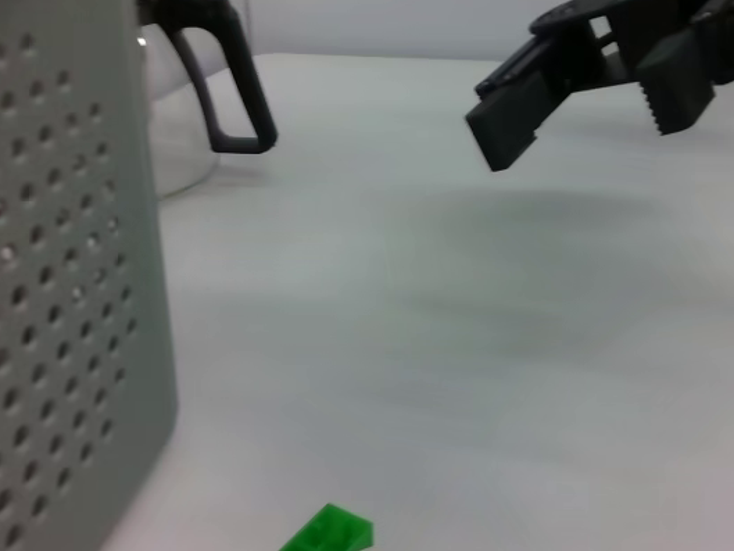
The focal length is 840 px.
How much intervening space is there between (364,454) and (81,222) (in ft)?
0.394

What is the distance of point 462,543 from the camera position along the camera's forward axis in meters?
0.240

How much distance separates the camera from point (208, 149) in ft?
1.823

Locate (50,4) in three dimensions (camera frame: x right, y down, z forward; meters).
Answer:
(-0.070, -0.060, 0.189)

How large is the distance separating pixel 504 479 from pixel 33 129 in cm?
16.8

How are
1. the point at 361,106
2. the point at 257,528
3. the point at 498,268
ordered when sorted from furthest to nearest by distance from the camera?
1. the point at 361,106
2. the point at 498,268
3. the point at 257,528

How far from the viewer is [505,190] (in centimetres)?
48.5

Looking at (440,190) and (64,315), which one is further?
(440,190)

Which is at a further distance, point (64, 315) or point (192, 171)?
point (192, 171)

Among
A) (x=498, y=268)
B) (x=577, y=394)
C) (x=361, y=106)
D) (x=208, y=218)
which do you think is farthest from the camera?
(x=361, y=106)

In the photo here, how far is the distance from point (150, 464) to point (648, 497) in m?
0.151

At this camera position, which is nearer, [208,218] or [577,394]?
[577,394]

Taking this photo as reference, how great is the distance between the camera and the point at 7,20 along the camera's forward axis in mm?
177

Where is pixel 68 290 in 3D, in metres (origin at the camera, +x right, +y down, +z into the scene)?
(-0.072, 0.004, 0.207)

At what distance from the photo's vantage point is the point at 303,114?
2.114 feet

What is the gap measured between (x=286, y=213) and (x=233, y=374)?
6.33 inches

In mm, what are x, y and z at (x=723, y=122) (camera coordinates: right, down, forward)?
(246, -106, 586)

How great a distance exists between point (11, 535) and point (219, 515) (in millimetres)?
72

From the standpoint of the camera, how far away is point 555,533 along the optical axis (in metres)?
0.242

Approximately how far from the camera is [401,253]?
0.414m

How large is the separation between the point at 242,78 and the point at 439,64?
340 millimetres

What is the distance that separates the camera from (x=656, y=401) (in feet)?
0.977

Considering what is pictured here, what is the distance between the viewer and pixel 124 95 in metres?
0.223
